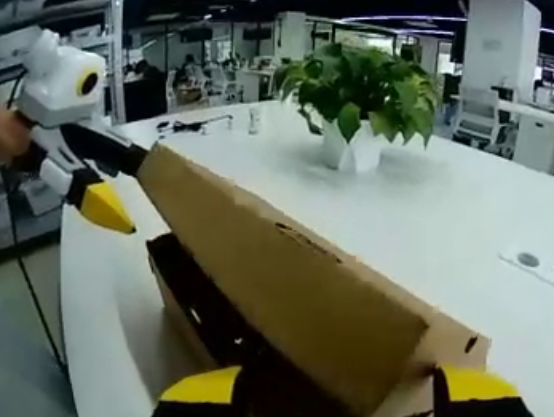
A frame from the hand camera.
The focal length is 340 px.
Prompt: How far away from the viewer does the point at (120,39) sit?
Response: Its depth is about 177.8 centimeters.

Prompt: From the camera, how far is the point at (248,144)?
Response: The point at (248,144) sits about 102.2 centimeters away.

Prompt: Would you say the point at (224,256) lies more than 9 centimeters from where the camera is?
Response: yes

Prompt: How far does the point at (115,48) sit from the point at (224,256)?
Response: 218.2 centimeters or so.

